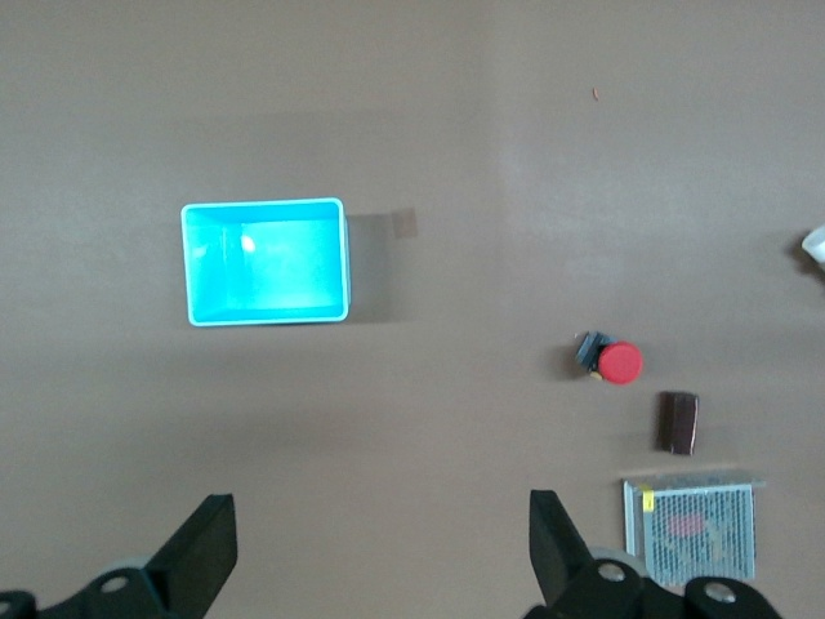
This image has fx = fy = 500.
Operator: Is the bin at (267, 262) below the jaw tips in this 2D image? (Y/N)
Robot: N.
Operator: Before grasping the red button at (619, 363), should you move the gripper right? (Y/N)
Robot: Y
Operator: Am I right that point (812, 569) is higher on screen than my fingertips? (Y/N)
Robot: N.
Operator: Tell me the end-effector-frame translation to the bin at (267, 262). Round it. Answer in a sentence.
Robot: Go 0.14 m to the left, 0.09 m up and 0.36 m forward.
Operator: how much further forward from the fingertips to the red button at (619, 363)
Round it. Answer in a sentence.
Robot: That'd be 0.28 m.
